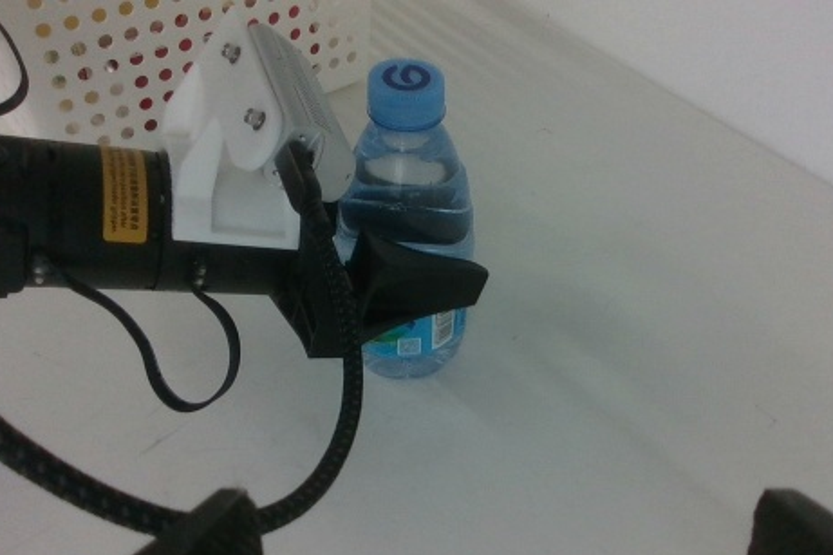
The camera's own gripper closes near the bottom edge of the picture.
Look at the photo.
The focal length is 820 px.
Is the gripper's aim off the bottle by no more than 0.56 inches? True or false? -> False
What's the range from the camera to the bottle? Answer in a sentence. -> The distance from the camera to the bottle is 13.4 inches.
